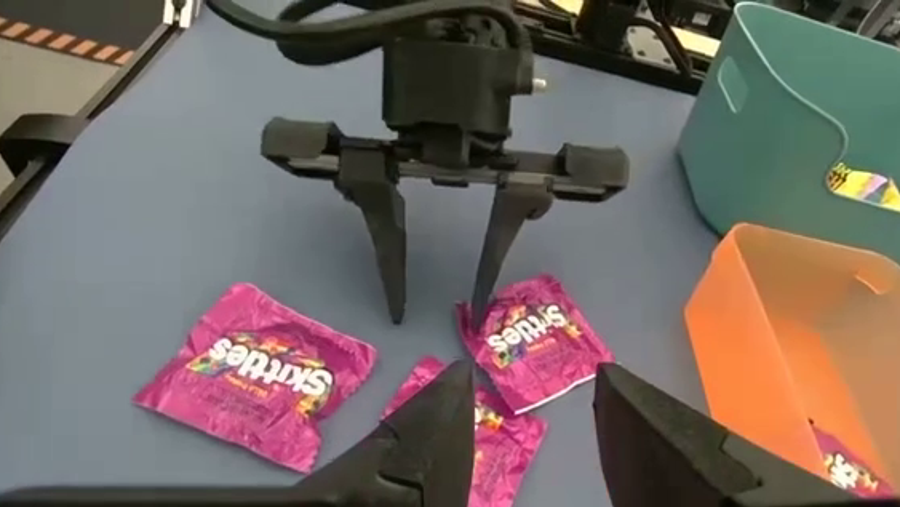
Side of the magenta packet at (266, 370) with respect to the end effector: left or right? left
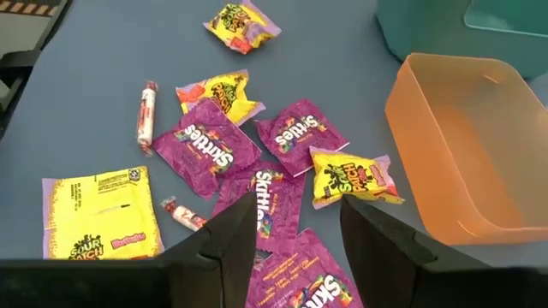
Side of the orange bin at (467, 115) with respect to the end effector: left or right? right
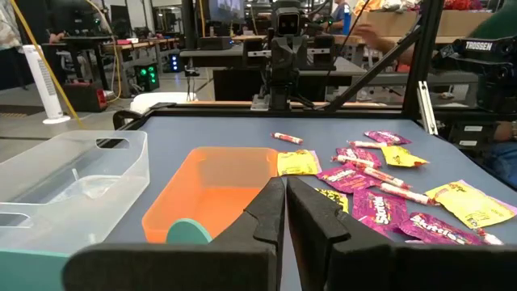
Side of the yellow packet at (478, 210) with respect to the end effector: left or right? right
